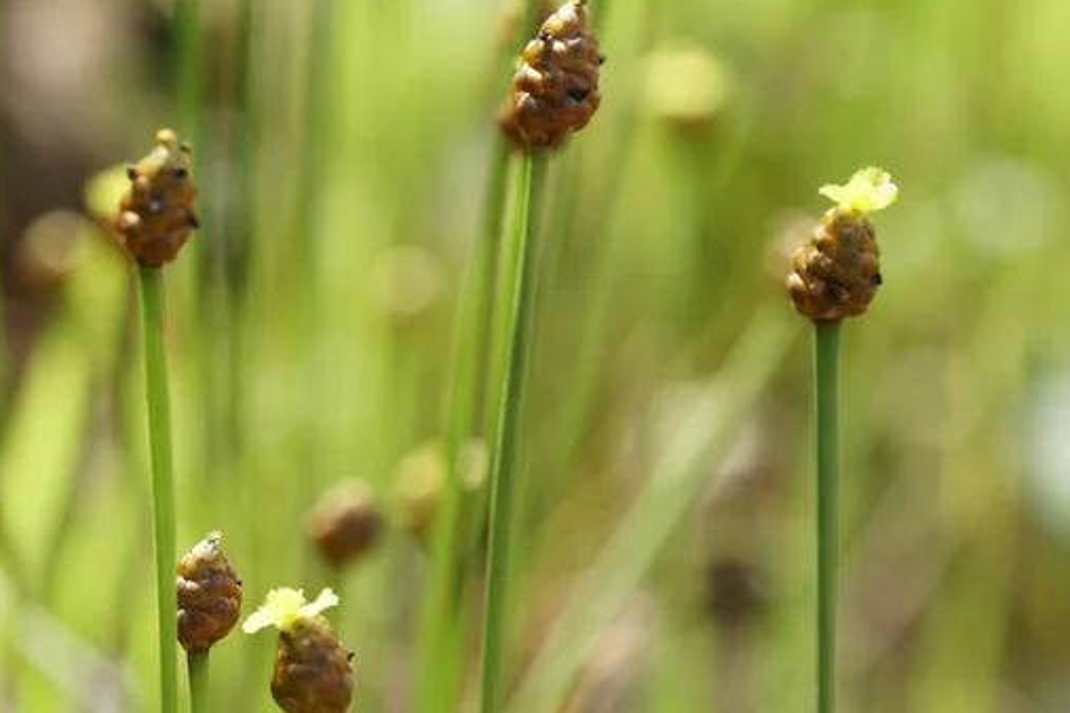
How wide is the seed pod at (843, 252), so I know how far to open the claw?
0.4 inches.
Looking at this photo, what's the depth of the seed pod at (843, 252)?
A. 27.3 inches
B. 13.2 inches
B
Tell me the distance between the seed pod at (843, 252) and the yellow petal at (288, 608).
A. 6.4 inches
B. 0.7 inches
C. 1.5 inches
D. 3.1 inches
D
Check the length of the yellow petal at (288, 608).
0.5 inches.
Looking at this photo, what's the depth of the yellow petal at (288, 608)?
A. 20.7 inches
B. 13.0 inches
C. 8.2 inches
B
